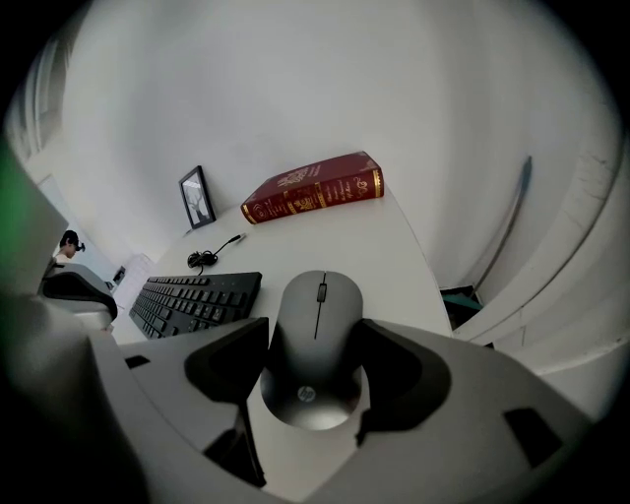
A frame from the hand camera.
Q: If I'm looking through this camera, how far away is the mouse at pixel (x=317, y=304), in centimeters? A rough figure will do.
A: 9 centimeters.
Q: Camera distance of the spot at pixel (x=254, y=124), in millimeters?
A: Around 299 millimeters.
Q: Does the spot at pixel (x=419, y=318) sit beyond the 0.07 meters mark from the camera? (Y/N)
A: Y
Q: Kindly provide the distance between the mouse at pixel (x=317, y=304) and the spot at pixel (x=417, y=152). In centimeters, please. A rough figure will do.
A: That's roughly 42 centimeters.
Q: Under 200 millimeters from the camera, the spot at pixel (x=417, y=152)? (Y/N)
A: N
